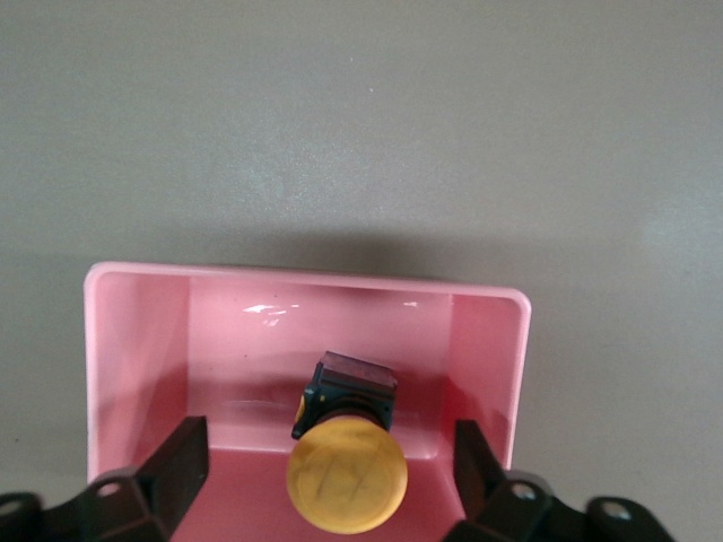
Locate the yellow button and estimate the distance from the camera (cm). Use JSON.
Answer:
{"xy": [345, 474], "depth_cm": 13.5}

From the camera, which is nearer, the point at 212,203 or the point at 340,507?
the point at 340,507

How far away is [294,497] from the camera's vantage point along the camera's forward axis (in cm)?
13.6

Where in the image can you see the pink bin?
(136, 278)

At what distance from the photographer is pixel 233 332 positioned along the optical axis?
0.693 ft

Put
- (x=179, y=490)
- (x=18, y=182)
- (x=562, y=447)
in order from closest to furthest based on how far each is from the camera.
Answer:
(x=179, y=490)
(x=18, y=182)
(x=562, y=447)

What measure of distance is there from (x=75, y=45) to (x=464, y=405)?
23.8 centimetres

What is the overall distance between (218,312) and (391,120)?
122 mm

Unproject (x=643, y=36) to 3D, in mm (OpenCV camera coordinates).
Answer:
(131, -111, 204)

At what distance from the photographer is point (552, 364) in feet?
0.729

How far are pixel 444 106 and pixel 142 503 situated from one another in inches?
7.45

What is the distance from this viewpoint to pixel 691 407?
228 millimetres

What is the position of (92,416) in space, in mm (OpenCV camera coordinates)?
(-89, 47, 142)

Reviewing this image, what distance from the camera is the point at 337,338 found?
8.41 inches

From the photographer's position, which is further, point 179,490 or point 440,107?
point 440,107

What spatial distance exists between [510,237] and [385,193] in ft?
0.211

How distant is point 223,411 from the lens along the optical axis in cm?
21.7

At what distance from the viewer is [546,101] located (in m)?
0.206

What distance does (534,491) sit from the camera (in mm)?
105
